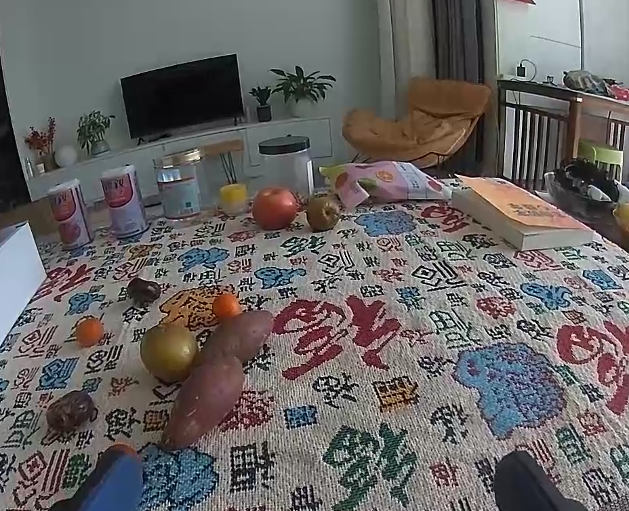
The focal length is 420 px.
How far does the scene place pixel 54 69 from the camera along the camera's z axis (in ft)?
8.44

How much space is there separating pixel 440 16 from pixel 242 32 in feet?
4.59

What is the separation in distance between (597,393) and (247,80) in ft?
10.12

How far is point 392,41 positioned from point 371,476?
9.954ft

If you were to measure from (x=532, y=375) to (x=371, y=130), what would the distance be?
214.0 cm

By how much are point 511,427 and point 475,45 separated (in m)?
2.69

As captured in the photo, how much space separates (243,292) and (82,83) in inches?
123.40

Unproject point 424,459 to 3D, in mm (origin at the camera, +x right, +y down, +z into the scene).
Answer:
(73, 131, 243)

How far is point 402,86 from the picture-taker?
109.05 inches

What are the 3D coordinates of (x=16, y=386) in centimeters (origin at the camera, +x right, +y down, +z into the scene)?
(-31.6, 12.1, 34.2)

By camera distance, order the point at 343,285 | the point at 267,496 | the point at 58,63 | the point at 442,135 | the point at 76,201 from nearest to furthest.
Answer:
the point at 267,496 < the point at 343,285 < the point at 76,201 < the point at 442,135 < the point at 58,63

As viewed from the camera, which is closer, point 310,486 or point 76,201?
point 310,486

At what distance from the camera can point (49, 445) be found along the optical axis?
270 millimetres

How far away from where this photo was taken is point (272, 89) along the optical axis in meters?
2.94

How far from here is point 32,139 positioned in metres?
2.69

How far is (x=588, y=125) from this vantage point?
222.8 centimetres

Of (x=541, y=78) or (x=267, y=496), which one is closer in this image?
(x=267, y=496)

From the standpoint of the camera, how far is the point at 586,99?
1.61m

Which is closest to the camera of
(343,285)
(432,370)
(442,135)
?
(432,370)

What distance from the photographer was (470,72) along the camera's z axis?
2.42 m

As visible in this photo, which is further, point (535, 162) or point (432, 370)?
point (535, 162)

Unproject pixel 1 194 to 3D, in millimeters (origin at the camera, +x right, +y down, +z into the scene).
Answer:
(-2569, -648, 2735)

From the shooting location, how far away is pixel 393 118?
2.89m
